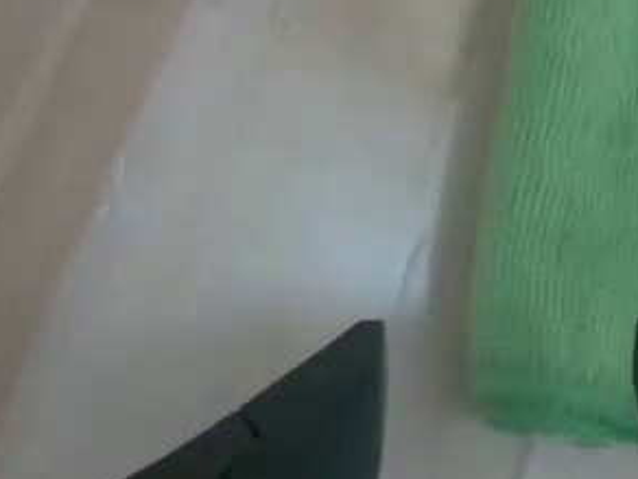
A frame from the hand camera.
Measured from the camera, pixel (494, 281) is 0.135 meters away.
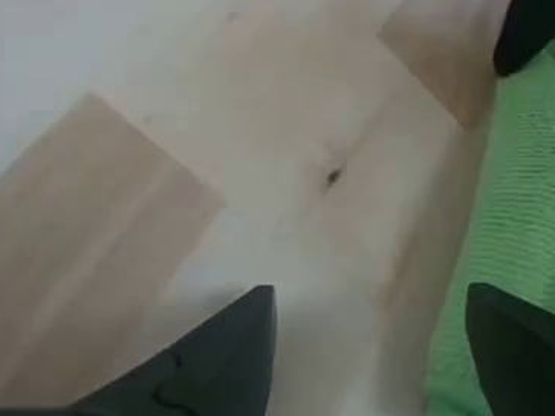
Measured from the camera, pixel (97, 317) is 0.103 meters away.
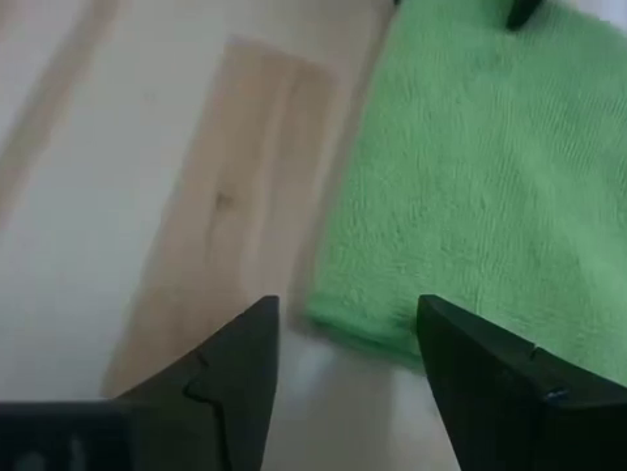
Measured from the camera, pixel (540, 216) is 0.140 meters away.
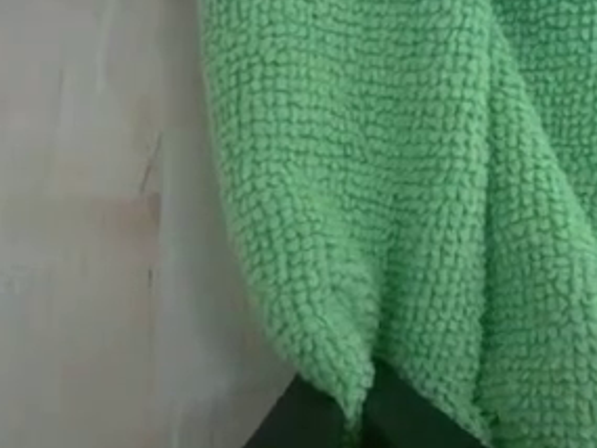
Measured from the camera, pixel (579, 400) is 0.106 meters away.
